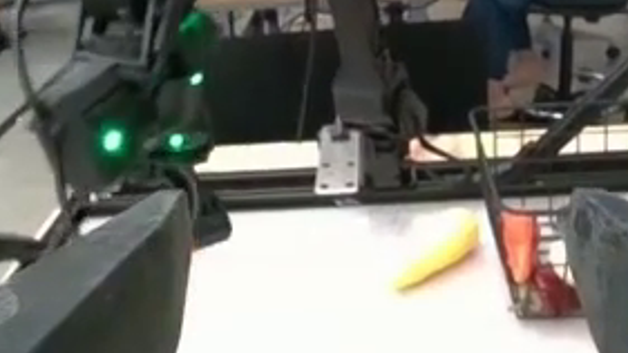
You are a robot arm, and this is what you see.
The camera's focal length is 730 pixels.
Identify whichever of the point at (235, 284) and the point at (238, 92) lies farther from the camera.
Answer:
point at (238, 92)
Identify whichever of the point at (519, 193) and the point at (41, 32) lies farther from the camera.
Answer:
point at (41, 32)
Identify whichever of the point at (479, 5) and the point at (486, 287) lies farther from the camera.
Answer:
point at (479, 5)
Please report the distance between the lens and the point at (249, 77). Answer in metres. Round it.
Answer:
2.0
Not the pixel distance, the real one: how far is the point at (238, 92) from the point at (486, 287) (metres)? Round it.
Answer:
1.4
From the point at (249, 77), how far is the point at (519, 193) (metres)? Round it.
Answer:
1.3
